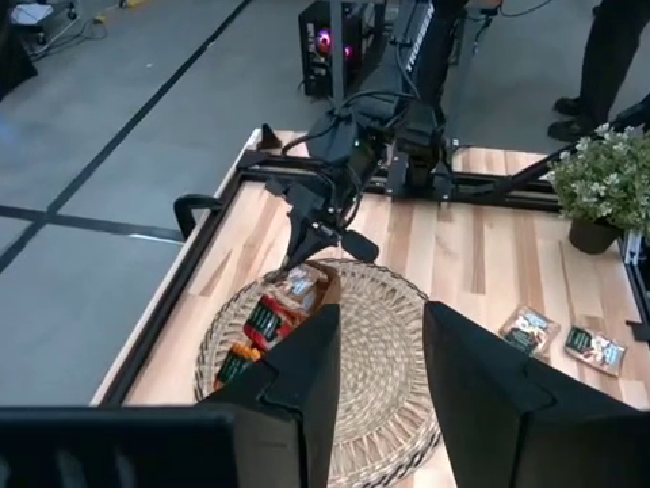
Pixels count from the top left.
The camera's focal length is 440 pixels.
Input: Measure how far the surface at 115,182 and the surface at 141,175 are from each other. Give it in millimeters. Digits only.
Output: 124
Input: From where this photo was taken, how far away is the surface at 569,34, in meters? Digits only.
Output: 3.147
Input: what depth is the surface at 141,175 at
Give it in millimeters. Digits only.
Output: 2227
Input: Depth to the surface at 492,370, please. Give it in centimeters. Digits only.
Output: 6.8
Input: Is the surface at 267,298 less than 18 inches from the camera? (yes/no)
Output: no
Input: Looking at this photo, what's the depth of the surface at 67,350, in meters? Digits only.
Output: 1.566
